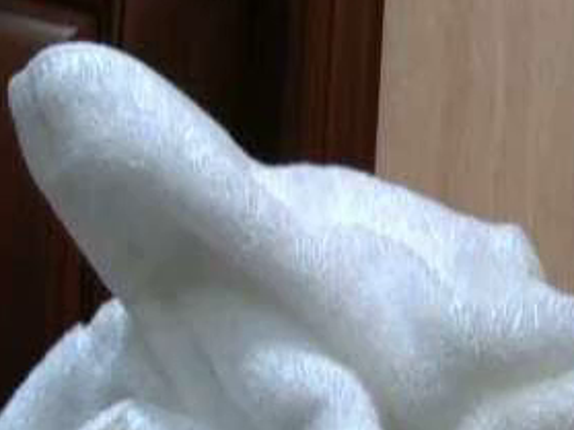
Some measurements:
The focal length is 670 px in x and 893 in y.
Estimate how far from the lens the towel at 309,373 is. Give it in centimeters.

~21 centimeters.

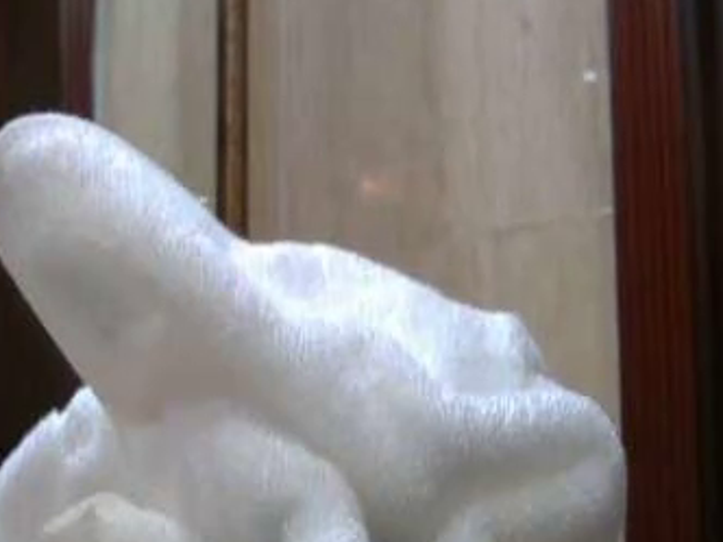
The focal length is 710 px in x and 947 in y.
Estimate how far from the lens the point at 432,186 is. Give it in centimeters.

~80 centimeters.

